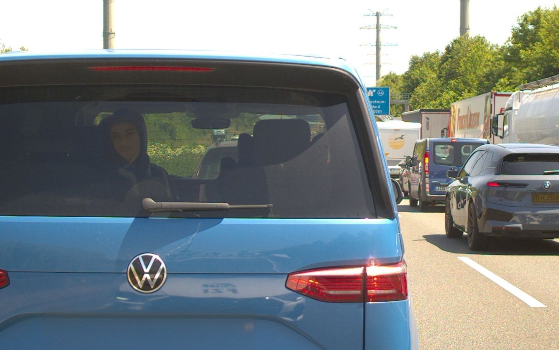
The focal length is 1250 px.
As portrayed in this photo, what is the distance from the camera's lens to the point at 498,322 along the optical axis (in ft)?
36.9

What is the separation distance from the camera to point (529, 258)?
18.2m

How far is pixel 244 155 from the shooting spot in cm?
419

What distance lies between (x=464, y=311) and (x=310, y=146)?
7886mm

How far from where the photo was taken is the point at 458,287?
46.2ft

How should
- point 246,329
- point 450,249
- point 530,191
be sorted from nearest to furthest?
point 246,329
point 530,191
point 450,249

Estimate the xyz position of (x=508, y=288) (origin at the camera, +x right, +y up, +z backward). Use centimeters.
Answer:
(258, -126, -1400)

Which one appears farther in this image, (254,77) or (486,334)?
(486,334)

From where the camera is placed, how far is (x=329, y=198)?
423cm

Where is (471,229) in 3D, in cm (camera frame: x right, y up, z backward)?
(341, -97, -2218)

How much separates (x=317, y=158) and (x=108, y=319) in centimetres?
87

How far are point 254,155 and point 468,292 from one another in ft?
31.9

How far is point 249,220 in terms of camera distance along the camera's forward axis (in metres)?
4.16

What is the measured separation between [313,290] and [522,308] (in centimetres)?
844

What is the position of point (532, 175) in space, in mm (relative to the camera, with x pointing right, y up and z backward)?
(3773, -5, -18509)

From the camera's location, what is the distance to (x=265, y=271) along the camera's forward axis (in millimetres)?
4117

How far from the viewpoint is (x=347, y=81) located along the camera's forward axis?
4.17 meters

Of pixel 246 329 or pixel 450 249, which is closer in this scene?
pixel 246 329

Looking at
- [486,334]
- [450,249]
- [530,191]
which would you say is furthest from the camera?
[450,249]

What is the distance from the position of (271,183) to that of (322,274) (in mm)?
370

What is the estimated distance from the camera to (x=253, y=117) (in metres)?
4.21

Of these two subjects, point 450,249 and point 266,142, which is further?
point 450,249

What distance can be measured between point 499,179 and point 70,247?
15.5m
